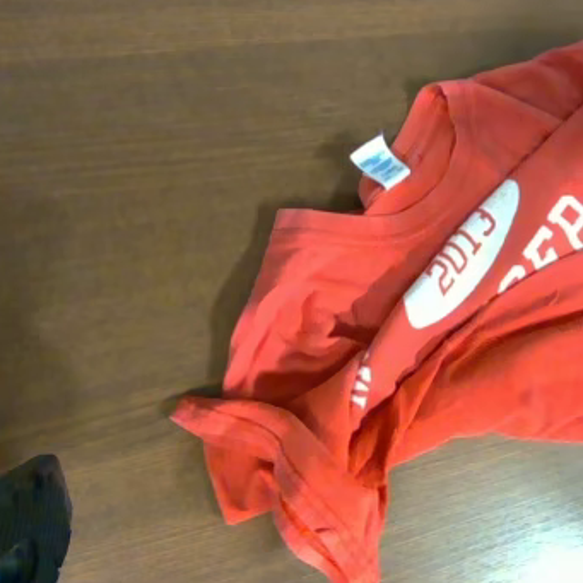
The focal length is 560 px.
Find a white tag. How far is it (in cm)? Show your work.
Location: (376, 159)
Opposite edges: (364, 145), (397, 184)
Size in pixels = sqrt((397 - 364)^2 + (184 - 145)^2) = 51 px
Real size: about 3.9 cm
Distance = focal length * real size / size in pixels = 560 * 3.9 / 51 = 42.8 cm
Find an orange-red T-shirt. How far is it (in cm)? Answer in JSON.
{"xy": [542, 301], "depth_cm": 44.2}
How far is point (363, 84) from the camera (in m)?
0.44
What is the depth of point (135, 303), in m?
0.37
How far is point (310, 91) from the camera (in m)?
0.43
